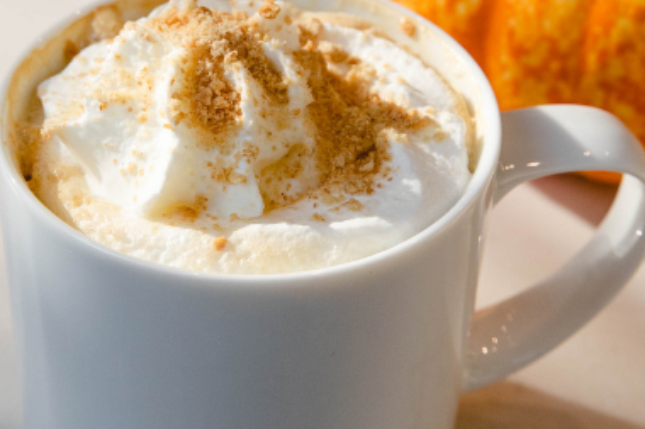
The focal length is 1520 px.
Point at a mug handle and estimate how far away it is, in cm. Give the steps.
Position in the image: (594, 261)
Opposite edges: (503, 377), (605, 112)
Apparent size = √((605 − 503)² + (377 − 112)²) = 284 px
True size ≈ 5.1 cm
Distance from the camera = focal length × true size / apparent size = 1520 × 5.1 / 284 = 27.3 cm
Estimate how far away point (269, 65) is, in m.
0.253
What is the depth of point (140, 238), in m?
0.232
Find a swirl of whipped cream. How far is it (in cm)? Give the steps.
Position in the image: (246, 111)
Opposite edges: (43, 107), (464, 121)
Apparent size = √((464 − 43)² + (121 − 107)²) = 421 px
True size ≈ 6.9 cm
Distance from the camera = focal length × true size / apparent size = 1520 × 6.9 / 421 = 24.9 cm
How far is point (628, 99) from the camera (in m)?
0.325
